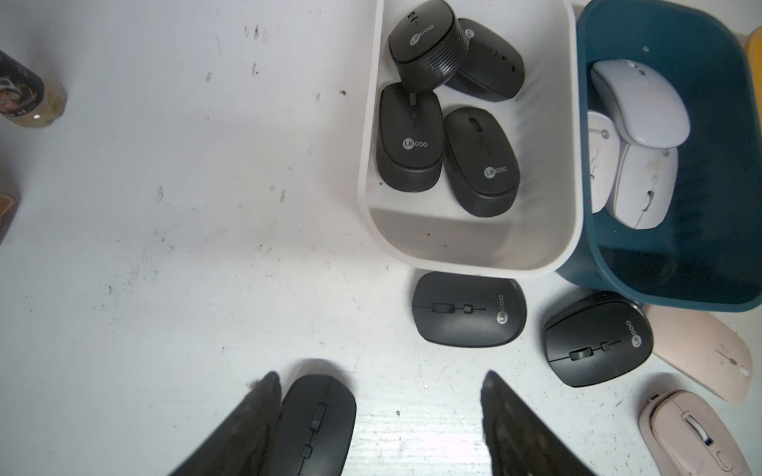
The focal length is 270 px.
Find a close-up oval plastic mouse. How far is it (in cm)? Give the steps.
Position in the image: (480, 157)
Endpoints: (461, 107), (498, 214)
Size in the image = sqrt((498 - 461)^2 + (214 - 107)^2) = 113 px
Physical size: about 9.9 cm
Distance from the camera = focal length * physical size / size in the image = 270 * 9.9 / 113 = 23.7 cm
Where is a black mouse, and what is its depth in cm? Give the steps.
Position in the image: (469, 311)
Endpoints: (412, 305), (526, 317)
Size in the image = sqrt((526 - 412)^2 + (317 - 305)^2) = 115 px
Physical size: about 9.0 cm
Distance from the camera = focal length * physical size / size in the image = 270 * 9.0 / 115 = 21.1 cm
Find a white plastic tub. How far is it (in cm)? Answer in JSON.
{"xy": [520, 243], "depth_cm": 23.6}
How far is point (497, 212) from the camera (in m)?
0.23
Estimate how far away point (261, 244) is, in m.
0.23
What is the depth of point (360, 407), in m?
0.21
